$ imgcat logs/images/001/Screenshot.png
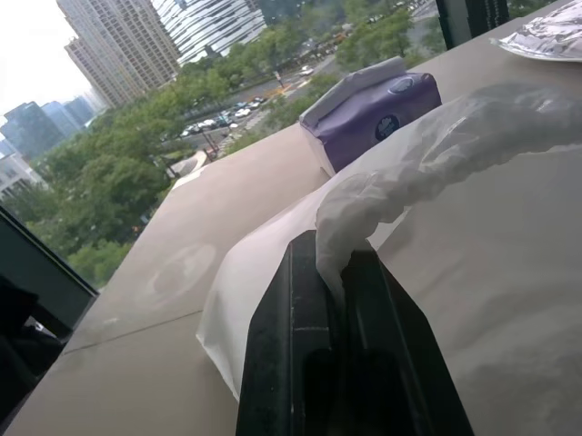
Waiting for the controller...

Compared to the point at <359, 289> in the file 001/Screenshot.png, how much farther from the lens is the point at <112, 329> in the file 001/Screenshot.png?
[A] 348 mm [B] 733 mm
[A] 348 mm

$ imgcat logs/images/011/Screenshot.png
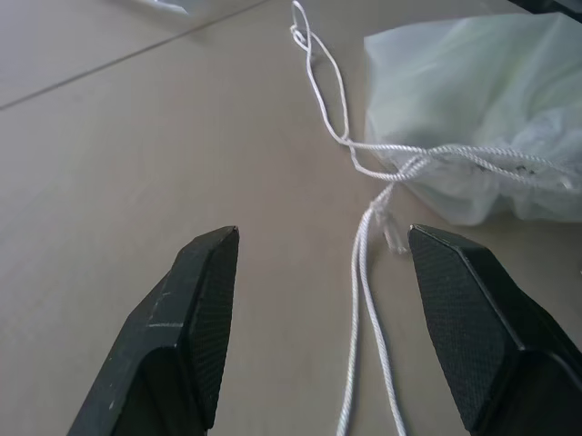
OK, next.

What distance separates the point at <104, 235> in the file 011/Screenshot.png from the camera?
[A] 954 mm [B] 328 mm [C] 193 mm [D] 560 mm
[C] 193 mm

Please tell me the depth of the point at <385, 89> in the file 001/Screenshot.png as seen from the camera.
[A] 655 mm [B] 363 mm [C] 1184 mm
[B] 363 mm

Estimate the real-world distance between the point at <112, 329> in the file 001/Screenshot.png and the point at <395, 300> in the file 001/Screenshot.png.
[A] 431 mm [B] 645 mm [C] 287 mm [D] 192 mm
[A] 431 mm

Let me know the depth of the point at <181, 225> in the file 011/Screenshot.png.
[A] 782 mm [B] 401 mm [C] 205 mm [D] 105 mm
[C] 205 mm

